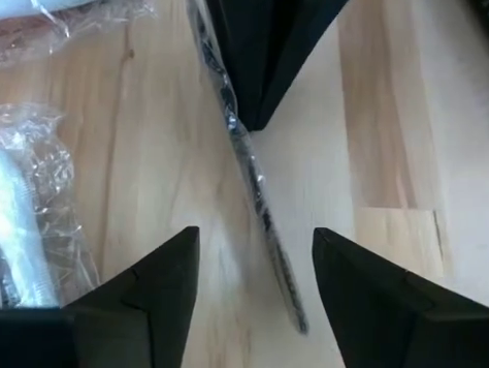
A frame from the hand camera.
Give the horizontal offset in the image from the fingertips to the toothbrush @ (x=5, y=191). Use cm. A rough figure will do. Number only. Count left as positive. +9
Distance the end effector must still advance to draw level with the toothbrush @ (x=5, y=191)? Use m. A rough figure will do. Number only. 0.01
